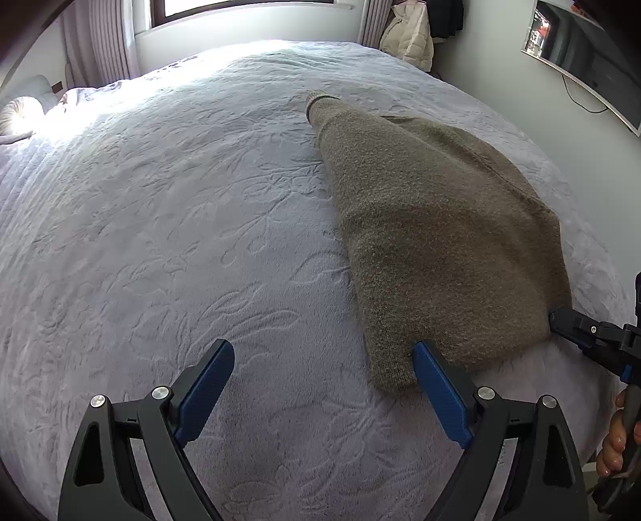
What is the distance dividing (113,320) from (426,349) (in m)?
0.18

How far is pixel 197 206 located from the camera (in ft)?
0.59

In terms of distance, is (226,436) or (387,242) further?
(387,242)

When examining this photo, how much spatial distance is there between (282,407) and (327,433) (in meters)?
0.03

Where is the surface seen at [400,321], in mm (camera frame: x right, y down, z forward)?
(38, 23, 115)

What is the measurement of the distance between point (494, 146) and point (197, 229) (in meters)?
0.41

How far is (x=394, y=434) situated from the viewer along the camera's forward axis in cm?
9.7

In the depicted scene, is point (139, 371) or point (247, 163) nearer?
point (139, 371)

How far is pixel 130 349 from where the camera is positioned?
110mm

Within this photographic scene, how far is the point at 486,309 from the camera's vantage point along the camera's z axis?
0.381ft

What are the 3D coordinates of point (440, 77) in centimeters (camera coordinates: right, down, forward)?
(86.9, -142.7, 121.5)

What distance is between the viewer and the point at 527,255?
0.14 m

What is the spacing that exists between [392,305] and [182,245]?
145mm

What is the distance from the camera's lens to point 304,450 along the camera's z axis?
0.308 feet

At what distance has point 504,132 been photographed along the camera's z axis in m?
0.30

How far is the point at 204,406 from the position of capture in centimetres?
7.4

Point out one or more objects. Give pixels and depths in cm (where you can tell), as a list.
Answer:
- brown knit sweater [433,249]: 12.7 cm
- pillow [20,116]
- dark screen [580,55]
- pale jacket [408,36]

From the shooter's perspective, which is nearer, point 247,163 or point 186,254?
point 186,254
